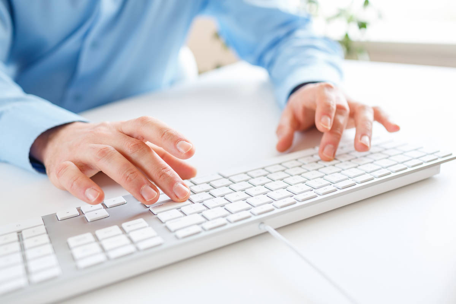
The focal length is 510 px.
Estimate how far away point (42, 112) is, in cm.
58.2
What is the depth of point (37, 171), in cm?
55.0
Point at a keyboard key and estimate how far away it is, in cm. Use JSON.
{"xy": [168, 207], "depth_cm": 43.3}
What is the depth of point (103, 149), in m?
0.488
